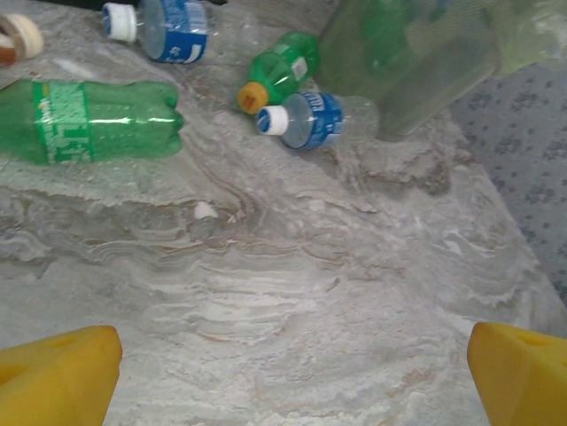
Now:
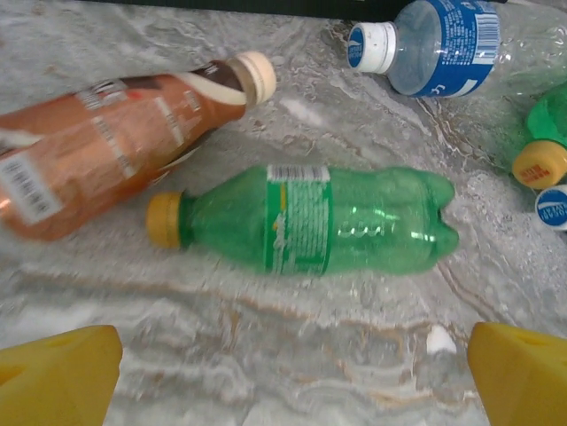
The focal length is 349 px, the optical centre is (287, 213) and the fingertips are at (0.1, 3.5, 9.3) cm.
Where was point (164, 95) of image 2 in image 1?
out of view
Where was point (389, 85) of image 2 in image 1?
[146, 55]
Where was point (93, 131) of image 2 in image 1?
out of view
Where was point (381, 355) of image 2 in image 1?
[159, 222]
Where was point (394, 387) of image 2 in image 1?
[173, 241]
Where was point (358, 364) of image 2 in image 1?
[141, 228]
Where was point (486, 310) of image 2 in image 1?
[237, 191]
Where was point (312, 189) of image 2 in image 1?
[69, 85]
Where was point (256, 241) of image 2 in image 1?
[27, 120]
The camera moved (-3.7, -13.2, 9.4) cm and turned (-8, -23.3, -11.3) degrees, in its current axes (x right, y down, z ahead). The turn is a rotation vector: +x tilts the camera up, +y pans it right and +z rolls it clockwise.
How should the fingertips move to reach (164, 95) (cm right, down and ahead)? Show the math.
In image 1: out of view, so can't triangulate
Depth by eye ≈ 17.3 cm
Right of the camera = (x − centre x) × depth / focal length = (164 − 287) × 17.3 / 349 = -6.1 cm
Down from the camera = (y − centre y) × depth / focal length = (95 − 213) × 17.3 / 349 = -5.8 cm
From the fingertips = (right, down, depth) − fingertips = (-6.1, -5.8, 17.3) − (0.1, 3.5, 9.3) = (-6.2, -9.3, 8.0) cm
Would the fingertips close on that exact spot? no
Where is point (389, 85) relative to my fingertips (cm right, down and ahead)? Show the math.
In image 1: (146, 55)
Lens distortion: small
Corrected for the turn = (146, 55) rotated by (8, 23.3, 11.3) degrees = (328, -8)
Parallax in y = -8 − 85 = -93 px
Pixels from centre = -8 − 213 = -221 px
Depth = (focal length × move down − pixels from centre × move ahead) / parallax = (349 × (-13.2) − (-221) × 9.4) / (-93) = (-4606.8 − (-2077.4)) / (-93) = -2529.4 / (-93) = 27.2 cm
Right of the camera = (x − centre x) × depth / focal length = (389 − 287) × 27.2 / 349 = 7.9 cm
Down from the camera = (y − centre y) × depth / focal length = (85 − 213) × 27.2 / 349 = -10.0 cm
From the fingertips = (right, down, depth) − fingertips = (7.9, -10.0, 27.2) − (0.1, 3.5, 9.3) = (7.8, -13.5, 17.9) cm
Would the fingertips close on that exact spot? no
